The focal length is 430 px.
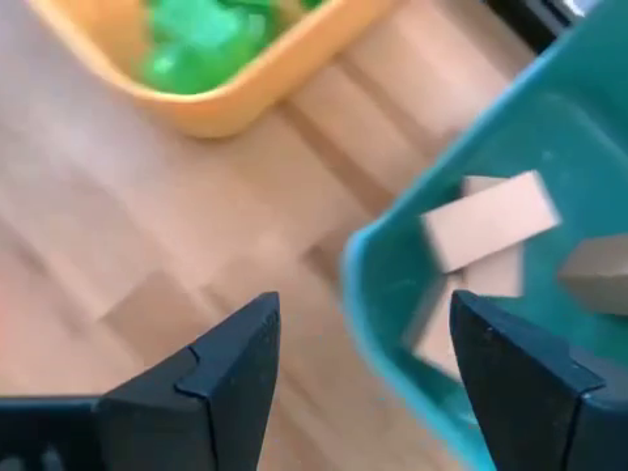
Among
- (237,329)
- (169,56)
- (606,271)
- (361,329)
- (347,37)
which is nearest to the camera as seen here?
(237,329)

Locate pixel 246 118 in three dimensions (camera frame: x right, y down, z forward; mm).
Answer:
(-31, -55, 199)

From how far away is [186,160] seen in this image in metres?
0.222

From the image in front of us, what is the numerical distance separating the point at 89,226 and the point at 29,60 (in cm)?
9.4

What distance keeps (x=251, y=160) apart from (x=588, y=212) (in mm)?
189

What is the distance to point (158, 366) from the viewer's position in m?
0.069

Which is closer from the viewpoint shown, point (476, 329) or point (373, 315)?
point (476, 329)

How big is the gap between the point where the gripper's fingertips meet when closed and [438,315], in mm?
91

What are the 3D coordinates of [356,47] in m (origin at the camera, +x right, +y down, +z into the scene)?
(0.024, -0.105, 0.236)

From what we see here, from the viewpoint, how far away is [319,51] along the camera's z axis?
19.1cm

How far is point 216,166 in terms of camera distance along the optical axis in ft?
0.731

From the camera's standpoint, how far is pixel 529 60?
24.5cm

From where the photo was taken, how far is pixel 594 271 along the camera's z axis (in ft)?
0.646

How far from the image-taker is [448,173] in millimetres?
221

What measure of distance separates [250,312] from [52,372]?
0.163 meters

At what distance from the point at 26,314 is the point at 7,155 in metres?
0.080

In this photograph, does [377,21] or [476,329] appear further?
[377,21]

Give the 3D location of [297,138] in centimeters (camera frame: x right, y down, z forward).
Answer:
(-0.9, -5.2, 22.8)

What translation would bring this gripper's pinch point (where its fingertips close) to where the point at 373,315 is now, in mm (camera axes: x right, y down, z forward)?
(16, 22, 107)

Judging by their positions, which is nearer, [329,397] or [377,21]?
[329,397]

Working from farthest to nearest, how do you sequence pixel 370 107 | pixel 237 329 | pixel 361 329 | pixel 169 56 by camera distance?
pixel 370 107 > pixel 169 56 > pixel 361 329 > pixel 237 329

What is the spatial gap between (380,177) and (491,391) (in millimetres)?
160

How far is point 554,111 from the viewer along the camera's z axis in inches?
9.22

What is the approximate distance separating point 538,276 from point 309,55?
16.5cm

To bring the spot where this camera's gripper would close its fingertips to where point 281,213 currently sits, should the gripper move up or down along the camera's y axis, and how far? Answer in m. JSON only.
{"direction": "up", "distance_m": 0.030}

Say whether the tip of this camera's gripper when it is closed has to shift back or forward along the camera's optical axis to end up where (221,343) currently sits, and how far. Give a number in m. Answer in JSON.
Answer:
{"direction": "back", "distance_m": 0.032}

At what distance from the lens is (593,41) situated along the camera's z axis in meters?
0.198
